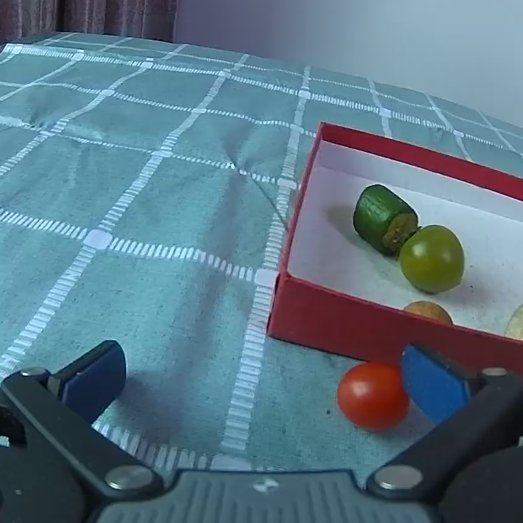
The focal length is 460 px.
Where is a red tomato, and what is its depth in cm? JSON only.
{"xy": [371, 396], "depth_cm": 15.3}
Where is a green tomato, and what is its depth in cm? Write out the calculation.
Pixel: (432, 260)
Edge pixels: (425, 227), (438, 292)
Size in the image = √((438 - 425)² + (292 - 227)²) = 66 px
Real size ≈ 3.4 cm
Depth = focal length × real size / size in the image = 460 × 3.4 / 66 = 23.7 cm
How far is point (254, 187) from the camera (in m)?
0.298
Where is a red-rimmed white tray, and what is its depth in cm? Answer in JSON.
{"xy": [340, 296], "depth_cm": 17.1}
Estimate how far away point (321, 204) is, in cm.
29.1
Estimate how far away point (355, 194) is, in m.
0.310
